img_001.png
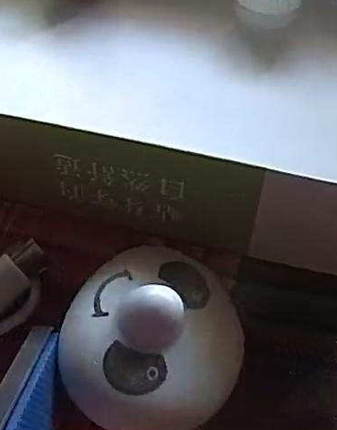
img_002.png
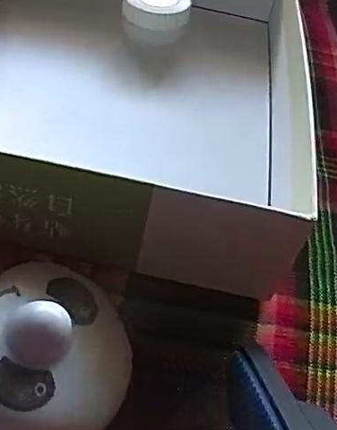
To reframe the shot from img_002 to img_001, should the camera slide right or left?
Left.
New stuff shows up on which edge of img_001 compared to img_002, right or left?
Left.
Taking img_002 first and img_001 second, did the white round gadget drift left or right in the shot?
Right.
